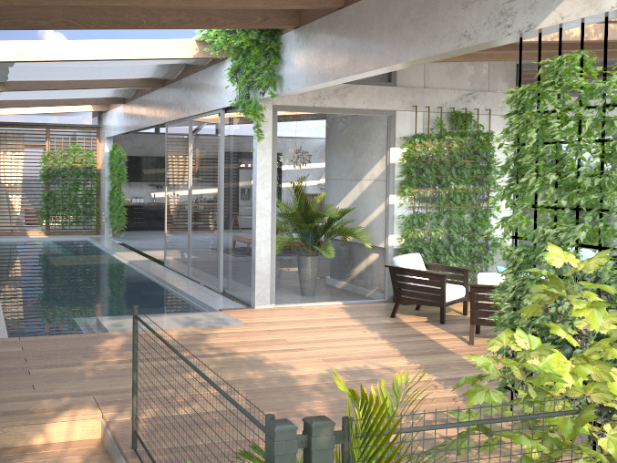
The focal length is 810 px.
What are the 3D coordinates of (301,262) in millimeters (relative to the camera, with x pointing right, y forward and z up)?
(-100, 10797, -405)

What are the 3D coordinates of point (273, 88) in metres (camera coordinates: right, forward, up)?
(-0.41, 9.46, 1.68)

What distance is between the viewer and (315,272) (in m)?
10.9

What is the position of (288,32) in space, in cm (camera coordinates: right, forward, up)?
(-23, 932, 231)

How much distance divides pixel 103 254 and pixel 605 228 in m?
14.4

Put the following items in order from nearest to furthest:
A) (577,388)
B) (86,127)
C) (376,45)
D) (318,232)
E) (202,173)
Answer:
(577,388) < (376,45) < (318,232) < (202,173) < (86,127)

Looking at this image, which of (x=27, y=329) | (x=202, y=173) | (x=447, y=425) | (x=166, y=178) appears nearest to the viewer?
(x=447, y=425)

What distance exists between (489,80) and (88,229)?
1441 centimetres

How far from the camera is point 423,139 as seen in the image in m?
11.2

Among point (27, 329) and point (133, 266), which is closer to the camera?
point (27, 329)

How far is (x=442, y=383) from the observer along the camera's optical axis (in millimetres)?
6939

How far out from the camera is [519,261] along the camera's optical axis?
18.2 feet

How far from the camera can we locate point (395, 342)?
8.59 m

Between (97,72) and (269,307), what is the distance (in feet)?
18.6

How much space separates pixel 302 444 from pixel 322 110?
8.32 metres

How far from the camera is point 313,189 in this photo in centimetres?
1080

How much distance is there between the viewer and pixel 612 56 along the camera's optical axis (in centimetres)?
1189

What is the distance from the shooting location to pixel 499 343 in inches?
119

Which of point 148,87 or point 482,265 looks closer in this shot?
point 482,265

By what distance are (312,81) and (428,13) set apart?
2.38 m

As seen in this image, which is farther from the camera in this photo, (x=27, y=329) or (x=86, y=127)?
(x=86, y=127)

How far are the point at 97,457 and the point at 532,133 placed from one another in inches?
142

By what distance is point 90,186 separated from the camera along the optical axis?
80.8ft
